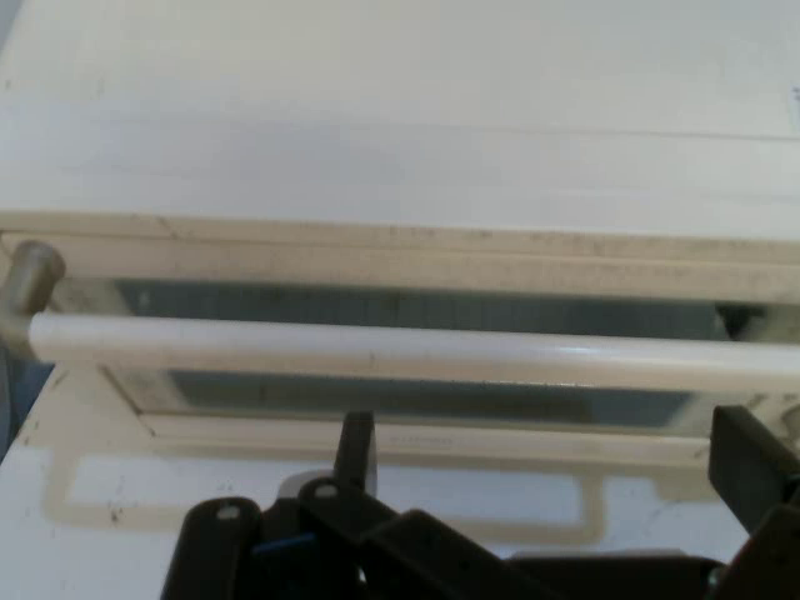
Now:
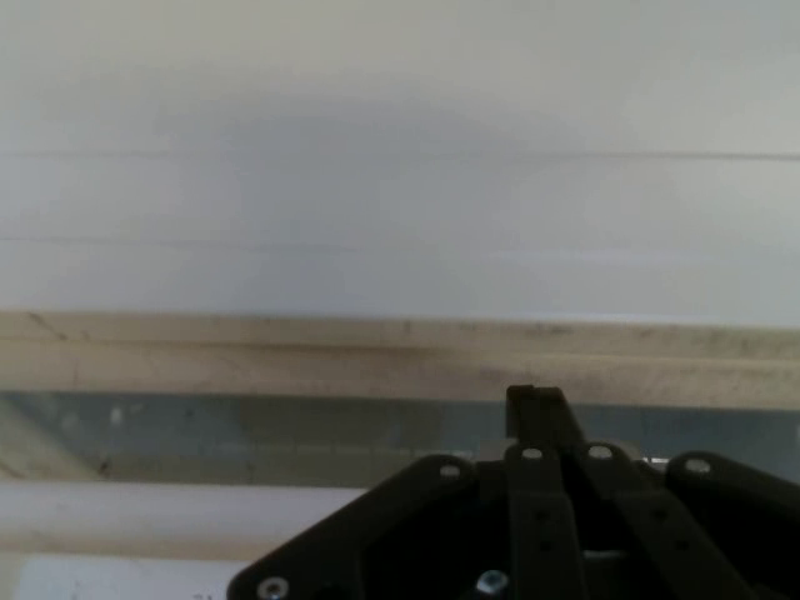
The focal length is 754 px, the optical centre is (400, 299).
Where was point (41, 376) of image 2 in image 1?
[153, 266]
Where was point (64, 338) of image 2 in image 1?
[175, 236]
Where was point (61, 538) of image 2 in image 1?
[181, 351]
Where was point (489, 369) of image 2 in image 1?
[442, 263]
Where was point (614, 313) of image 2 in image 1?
[516, 224]
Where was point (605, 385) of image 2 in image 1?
[515, 276]
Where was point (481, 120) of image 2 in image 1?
[441, 106]
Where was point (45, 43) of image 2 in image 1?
[152, 47]
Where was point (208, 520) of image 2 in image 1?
[270, 341]
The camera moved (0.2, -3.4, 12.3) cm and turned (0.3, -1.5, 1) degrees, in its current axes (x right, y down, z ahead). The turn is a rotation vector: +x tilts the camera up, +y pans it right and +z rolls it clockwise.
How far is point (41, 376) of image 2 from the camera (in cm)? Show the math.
In image 1: (153, 266)
Lens distortion: small
Without the rotation = (153, 266) rotated by (-0.3, 1.5, -1) degrees = (174, 274)
Parallax in x = 174 - 41 = 133 px
Pixels from centre = 174 - 400 = -226 px
Depth = (focal length × move right - pixels from centre × move ahead) / parallax = (754 × 0.2 - (-226) × 12.3) / 133 = (150.8 - (-2779.8)) / 133 = 2930.6 / 133 = 22.0 cm
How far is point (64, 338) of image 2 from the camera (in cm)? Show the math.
In image 1: (175, 236)
Lens distortion: small
Without the rotation = (175, 236) rotated by (-0.3, 1.5, -1) degrees = (195, 244)
Parallax in x = 195 - 64 = 131 px
Pixels from centre = 195 - 400 = -205 px
Depth = (focal length × move right - pixels from centre × move ahead) / parallax = (754 × 0.2 - (-205) × 12.3) / 131 = (150.8 - (-2521.5)) / 131 = 2672.3 / 131 = 20.4 cm
